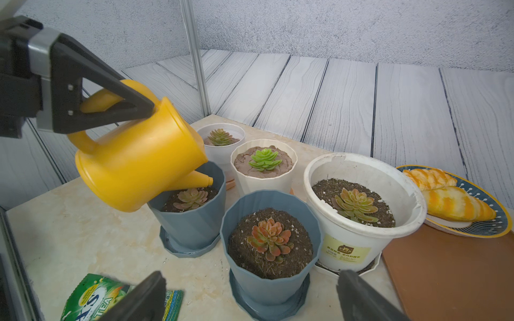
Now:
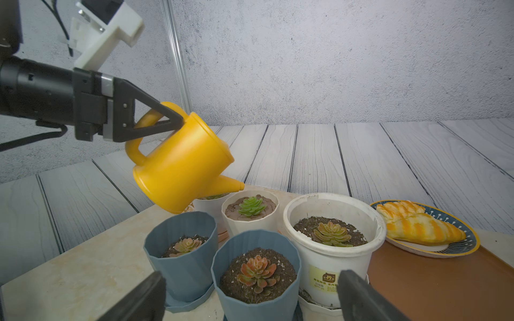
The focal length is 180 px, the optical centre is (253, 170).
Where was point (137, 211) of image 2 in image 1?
hidden
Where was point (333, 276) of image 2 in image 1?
[351, 249]
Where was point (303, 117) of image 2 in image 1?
[338, 48]
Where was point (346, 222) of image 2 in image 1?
[370, 189]
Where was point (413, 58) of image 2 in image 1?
out of view
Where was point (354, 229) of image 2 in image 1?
[379, 199]
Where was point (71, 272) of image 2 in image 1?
[74, 204]
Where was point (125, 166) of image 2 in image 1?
hidden
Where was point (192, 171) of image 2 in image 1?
moved
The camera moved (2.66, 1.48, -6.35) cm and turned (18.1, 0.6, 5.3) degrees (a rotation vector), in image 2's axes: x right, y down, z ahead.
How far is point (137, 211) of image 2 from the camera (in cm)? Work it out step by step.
Match in image 1: hidden, so can't triangulate
Depth ≈ 73.4 cm
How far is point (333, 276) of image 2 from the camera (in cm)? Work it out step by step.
Match in image 1: (351, 249)
Lens distortion: small, but non-square pixels can throw off triangulation
Depth ≈ 28.1 cm
